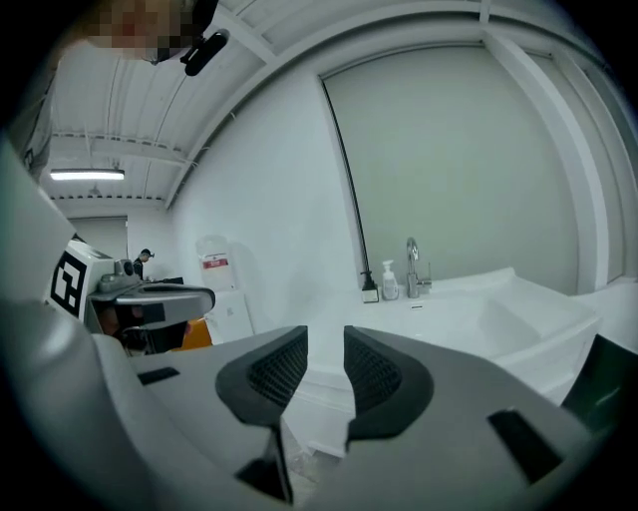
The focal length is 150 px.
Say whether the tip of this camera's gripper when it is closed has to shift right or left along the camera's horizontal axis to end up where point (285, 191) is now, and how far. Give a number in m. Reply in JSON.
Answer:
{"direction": "left", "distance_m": 0.223}

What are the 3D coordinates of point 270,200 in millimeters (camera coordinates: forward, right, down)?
(991, -352, -388)

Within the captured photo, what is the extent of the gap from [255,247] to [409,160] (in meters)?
1.178

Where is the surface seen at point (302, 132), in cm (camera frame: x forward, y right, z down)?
(82.7, -12.1, -80.9)

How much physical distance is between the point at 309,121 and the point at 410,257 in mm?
1019

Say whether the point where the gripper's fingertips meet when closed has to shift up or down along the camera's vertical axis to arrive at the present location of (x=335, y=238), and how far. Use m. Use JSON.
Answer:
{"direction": "up", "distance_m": 0.146}

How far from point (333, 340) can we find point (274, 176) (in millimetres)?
1039

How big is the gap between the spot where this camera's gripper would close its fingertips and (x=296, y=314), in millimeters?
948

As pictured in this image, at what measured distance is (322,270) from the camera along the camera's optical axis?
0.846 m

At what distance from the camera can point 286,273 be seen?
38.52 inches

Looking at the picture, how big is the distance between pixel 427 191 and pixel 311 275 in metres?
0.810

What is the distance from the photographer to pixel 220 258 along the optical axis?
3.548 feet

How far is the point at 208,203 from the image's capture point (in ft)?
4.863

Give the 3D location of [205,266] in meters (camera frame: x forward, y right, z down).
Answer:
(1.021, -0.907, 0.090)

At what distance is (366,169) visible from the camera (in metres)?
0.821

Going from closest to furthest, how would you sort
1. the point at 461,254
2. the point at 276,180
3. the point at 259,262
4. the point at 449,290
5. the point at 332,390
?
the point at 332,390, the point at 449,290, the point at 461,254, the point at 276,180, the point at 259,262

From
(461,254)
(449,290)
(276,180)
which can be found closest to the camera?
(449,290)

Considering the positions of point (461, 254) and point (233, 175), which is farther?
point (233, 175)

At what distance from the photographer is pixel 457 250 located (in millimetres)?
638

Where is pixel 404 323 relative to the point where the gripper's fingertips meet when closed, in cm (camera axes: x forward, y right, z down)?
(33.9, 28.6, 17.6)

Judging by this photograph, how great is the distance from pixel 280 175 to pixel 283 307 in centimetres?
92.0

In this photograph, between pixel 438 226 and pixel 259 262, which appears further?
pixel 259 262

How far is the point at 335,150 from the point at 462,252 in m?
0.900

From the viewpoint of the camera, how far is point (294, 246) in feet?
3.032

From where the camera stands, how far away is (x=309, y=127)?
800mm

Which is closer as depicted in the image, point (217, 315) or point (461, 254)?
point (461, 254)

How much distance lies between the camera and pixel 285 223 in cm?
94.3
